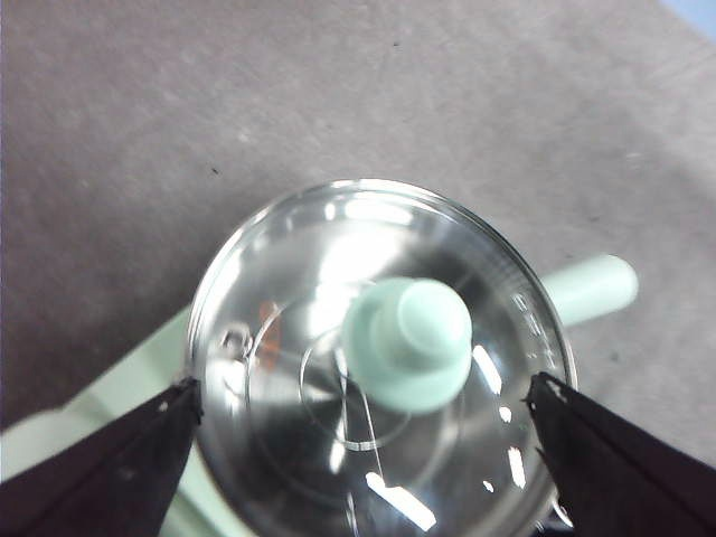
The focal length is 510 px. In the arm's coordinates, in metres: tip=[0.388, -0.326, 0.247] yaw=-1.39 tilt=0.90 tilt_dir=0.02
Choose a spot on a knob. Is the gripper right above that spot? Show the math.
Knob: at (408, 341)
Spot straight below the gripper: (327, 452)
Offset right in the image ≈ 0.018 m
Offset up in the image ≈ 0.025 m
Image right, in the arm's axes = (cos(yaw), sin(yaw)) = (cos(-1.39), sin(-1.39)) = (0.180, -0.984)
Image up, in the arm's axes = (-sin(yaw), cos(yaw)) = (0.984, 0.180)
Move = offset right * image right + offset up * image up = 0.018 * (0.180, -0.984) + 0.025 * (0.984, 0.180) = (0.028, -0.013) m
Goal = tip + move = (0.388, -0.326) + (0.028, -0.013) = (0.416, -0.339) m
Length of the move = sqrt(0.028^2 + (-0.013)^2) = 0.031 m
Lined up (within 0.02 m)? 0.031 >= 0.02, so no
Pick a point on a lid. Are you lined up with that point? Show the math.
Lid: at (380, 370)
Spot straight below the gripper: (327, 452)
Offset right in the image ≈ 0.013 m
Offset up in the image ≈ 0.022 m
Image right, in the arm's axes = (cos(yaw), sin(yaw)) = (cos(-1.39), sin(-1.39)) = (0.180, -0.984)
Image up, in the arm's axes = (-sin(yaw), cos(yaw)) = (0.984, 0.180)
Move = offset right * image right + offset up * image up = 0.013 * (0.180, -0.984) + 0.022 * (0.984, 0.180) = (0.024, -0.009) m
Goal = tip + move = (0.388, -0.326) + (0.024, -0.009) = (0.412, -0.335) m
Length of the move = sqrt(0.024^2 + (-0.009)^2) = 0.026 m
Lined up (within 0.02 m)? 0.026 >= 0.02, so no
